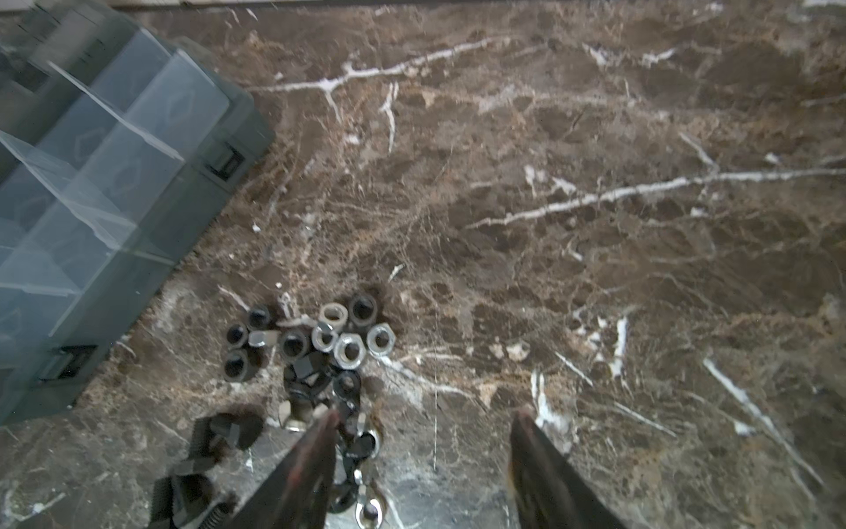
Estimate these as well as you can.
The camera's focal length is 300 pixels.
(1) What's the distance from the claw tips to the silver nut @ 380,335? Tell me briefly.
Solution: It measures 14.1 centimetres.
